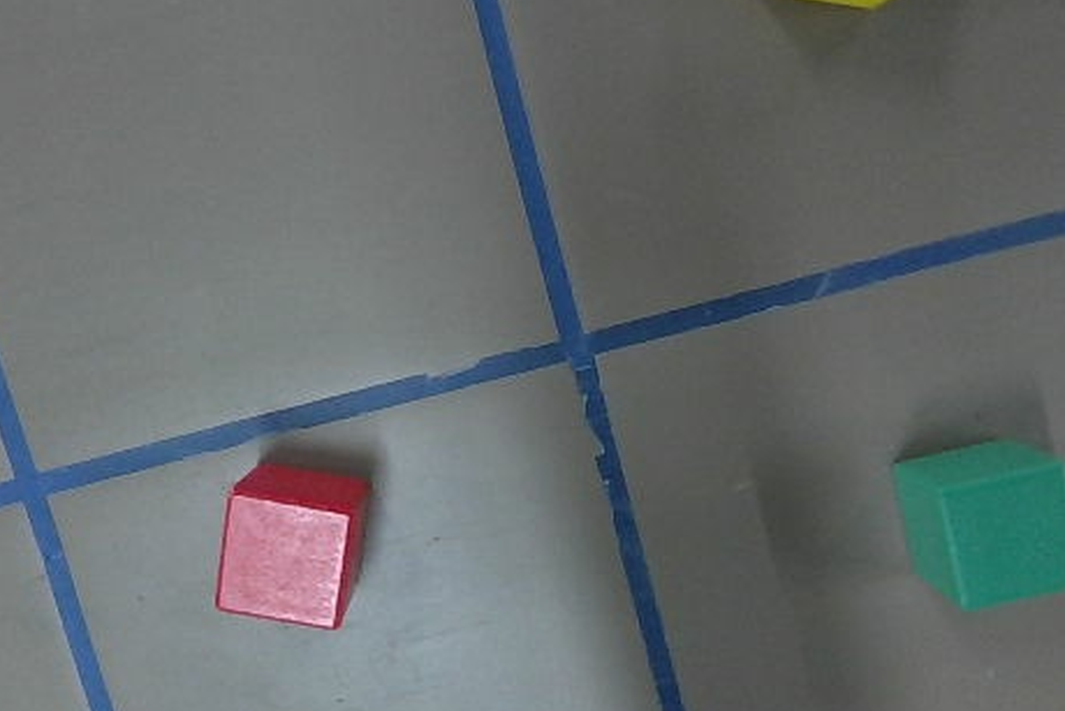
If something struck the red block at x=292, y=522 on its left as seen in the photo, would the red block at x=292, y=522 move toward the middle or the edge of the frame?
Answer:
the middle
Suppose two copies of the red block at x=292, y=522 slid sideways at the same speed in opposite directions. Which way, right or left, is the one that exits the photo last going?
Answer:
right
